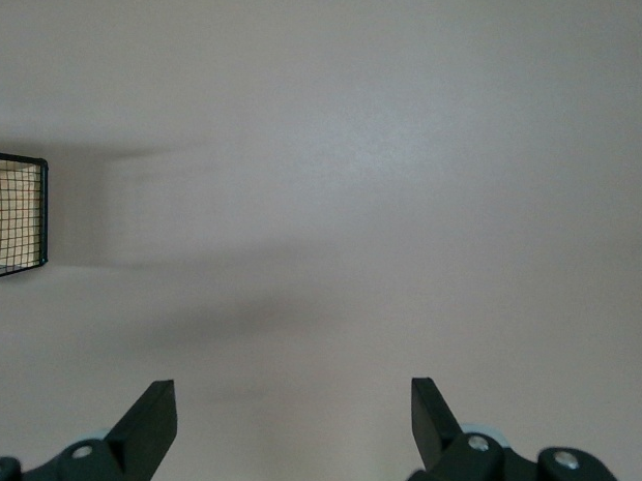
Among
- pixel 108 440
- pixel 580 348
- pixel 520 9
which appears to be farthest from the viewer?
pixel 580 348

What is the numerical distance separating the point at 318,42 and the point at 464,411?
608mm

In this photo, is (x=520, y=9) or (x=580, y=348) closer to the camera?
(x=520, y=9)

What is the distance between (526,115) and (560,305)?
11.65 inches

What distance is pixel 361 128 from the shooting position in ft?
1.915

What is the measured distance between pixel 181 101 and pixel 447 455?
0.590 m

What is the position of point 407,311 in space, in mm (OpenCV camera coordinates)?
(133, 110, 619)

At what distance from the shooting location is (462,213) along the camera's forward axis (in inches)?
23.61

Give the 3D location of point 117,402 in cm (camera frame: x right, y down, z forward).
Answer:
(-32.5, 26.0, 63.5)

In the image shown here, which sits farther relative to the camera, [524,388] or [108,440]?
[524,388]

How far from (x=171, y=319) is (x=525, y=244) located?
0.555m

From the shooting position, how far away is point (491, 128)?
1.916ft

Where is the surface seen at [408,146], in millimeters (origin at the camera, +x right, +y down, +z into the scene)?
(128, -138, 587)

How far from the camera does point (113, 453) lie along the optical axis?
10.7cm

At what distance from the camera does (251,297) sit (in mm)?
615

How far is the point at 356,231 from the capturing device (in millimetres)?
603

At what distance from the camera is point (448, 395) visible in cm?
63.6

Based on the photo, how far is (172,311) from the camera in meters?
0.617

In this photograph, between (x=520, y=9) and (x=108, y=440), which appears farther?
(x=520, y=9)

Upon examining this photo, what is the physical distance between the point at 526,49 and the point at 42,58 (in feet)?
2.281

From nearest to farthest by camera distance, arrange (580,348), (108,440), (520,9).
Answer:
1. (108,440)
2. (520,9)
3. (580,348)

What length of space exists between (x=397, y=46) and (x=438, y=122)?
0.124 m

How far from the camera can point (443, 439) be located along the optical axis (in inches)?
4.45
